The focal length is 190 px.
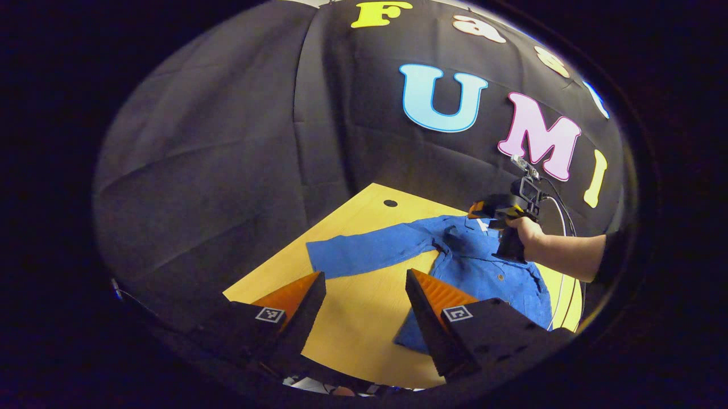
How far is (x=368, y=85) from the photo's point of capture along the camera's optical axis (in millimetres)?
572

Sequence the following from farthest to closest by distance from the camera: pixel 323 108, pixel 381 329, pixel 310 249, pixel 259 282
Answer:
pixel 323 108 > pixel 310 249 > pixel 259 282 > pixel 381 329

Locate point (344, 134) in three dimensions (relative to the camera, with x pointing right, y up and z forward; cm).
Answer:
(-8.1, 38.3, 75.6)

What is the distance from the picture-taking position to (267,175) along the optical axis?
0.710 metres

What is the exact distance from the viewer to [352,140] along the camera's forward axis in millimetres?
759

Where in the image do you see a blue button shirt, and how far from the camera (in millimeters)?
(483, 267), 390 millimeters

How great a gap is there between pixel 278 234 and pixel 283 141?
520 millimetres

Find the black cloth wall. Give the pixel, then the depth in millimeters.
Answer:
(227, 142), 523 millimeters

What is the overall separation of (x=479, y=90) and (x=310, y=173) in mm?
845

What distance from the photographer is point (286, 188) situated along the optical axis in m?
0.804

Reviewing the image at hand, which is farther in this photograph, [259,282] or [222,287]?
[222,287]

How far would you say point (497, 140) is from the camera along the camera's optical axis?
487 mm

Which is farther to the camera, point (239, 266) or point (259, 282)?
point (239, 266)

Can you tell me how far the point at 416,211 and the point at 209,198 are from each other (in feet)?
2.693

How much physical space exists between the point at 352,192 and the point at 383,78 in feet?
2.119

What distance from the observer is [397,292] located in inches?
13.30

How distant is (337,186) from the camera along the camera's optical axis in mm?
946

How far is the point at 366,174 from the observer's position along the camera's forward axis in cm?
84.0

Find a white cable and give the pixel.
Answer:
(563, 227)

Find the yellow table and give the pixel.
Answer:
(352, 318)

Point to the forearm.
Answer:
(569, 255)

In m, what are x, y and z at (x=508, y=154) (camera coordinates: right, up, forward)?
(0.539, 0.229, 0.487)
